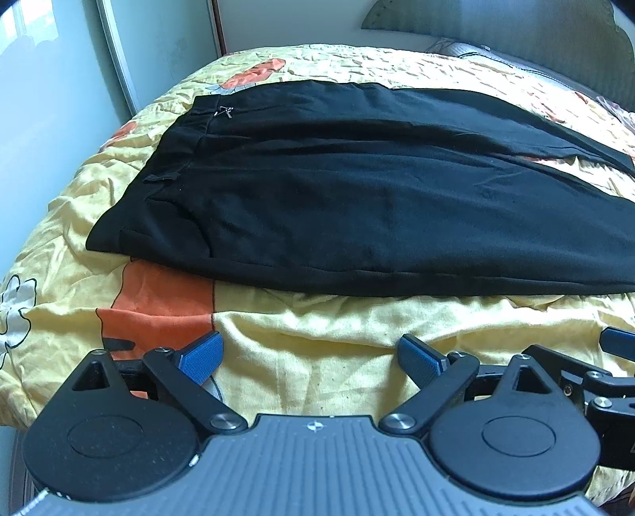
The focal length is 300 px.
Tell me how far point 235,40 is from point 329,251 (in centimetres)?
159.3

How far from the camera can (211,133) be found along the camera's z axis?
29.2cm

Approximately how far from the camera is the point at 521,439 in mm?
48

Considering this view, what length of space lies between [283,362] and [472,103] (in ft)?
1.45

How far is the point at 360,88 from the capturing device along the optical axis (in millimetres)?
361

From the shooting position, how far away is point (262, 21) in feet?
3.54

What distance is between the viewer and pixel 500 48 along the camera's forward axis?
3.066 ft

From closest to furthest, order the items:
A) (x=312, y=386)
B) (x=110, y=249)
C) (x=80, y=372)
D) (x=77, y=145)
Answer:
1. (x=80, y=372)
2. (x=312, y=386)
3. (x=110, y=249)
4. (x=77, y=145)

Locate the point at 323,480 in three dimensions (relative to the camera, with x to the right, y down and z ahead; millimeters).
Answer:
(1, 40, 46)

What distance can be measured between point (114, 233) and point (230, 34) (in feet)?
5.04

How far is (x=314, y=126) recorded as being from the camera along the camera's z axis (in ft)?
0.89

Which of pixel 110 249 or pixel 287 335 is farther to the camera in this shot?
pixel 110 249

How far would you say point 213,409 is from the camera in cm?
6.7

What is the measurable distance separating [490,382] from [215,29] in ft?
5.40

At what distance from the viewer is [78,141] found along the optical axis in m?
0.57

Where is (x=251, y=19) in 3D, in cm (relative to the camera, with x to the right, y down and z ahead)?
(-32.3, -124.3, 106.6)

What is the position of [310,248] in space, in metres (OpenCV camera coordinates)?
(-0.003, -0.012, 0.179)

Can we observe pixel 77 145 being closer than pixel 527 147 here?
No

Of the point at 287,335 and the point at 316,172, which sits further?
the point at 316,172

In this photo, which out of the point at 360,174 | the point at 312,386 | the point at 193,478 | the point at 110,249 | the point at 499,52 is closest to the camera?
the point at 193,478

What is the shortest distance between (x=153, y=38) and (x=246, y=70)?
2.075ft

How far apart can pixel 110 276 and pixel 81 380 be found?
0.475ft

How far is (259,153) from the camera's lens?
0.26m
